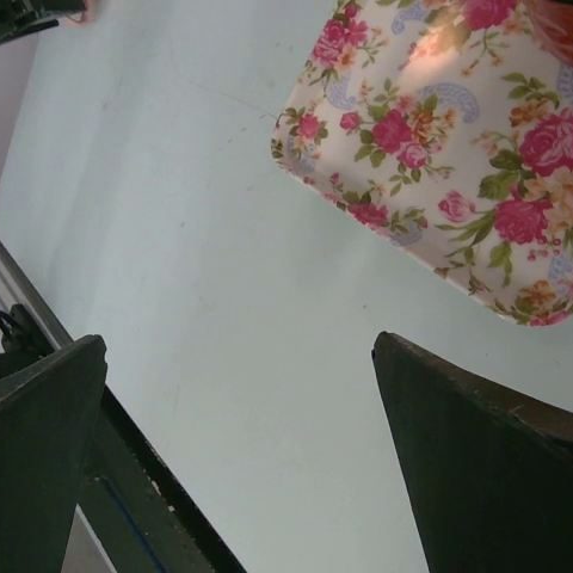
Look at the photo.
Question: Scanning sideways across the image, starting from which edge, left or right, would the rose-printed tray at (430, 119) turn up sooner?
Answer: Right.

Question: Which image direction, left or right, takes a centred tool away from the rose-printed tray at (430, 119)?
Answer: Left.

